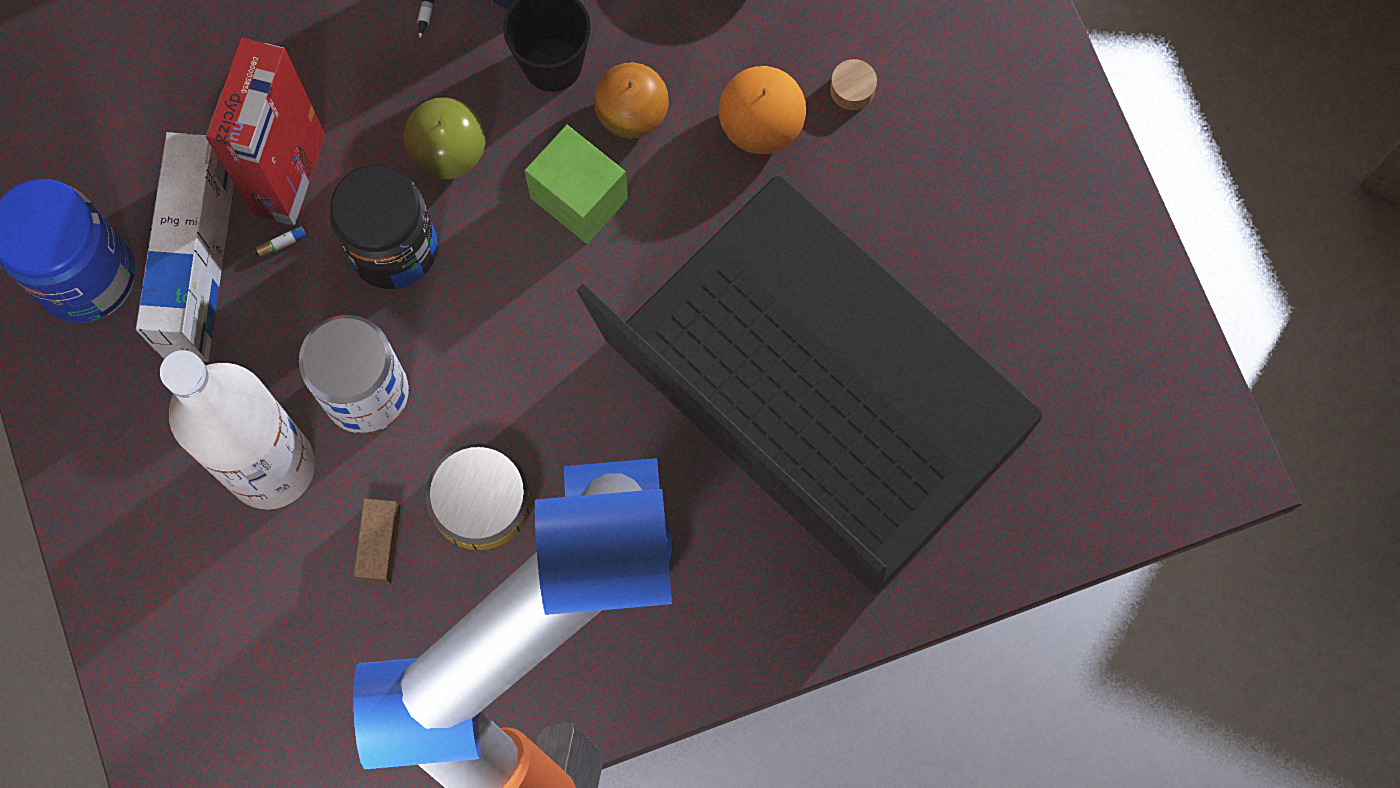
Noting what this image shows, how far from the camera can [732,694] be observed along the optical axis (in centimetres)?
162.4

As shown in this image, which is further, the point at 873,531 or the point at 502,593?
the point at 873,531

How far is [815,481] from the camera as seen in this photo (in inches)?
65.25

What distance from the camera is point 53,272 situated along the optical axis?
1.58 meters

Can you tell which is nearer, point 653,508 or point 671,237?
point 653,508

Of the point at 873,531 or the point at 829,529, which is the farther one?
the point at 873,531

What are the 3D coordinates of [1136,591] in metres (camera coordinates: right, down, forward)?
(0.540, 0.244, 2.448)

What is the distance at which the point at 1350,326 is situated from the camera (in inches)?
99.87

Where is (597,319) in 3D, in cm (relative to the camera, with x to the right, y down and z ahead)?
(-8.1, -5.9, 156.9)

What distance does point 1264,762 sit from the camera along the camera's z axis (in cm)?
239.6

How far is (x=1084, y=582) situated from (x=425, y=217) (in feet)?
2.06

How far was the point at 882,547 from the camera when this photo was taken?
1.64m

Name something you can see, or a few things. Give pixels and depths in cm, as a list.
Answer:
- box (266, 131): 157.9 cm

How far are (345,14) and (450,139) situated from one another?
190 mm

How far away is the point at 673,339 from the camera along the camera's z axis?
66.42 inches

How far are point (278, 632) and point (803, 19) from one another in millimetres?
707

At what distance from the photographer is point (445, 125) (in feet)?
5.51

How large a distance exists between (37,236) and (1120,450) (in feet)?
2.98
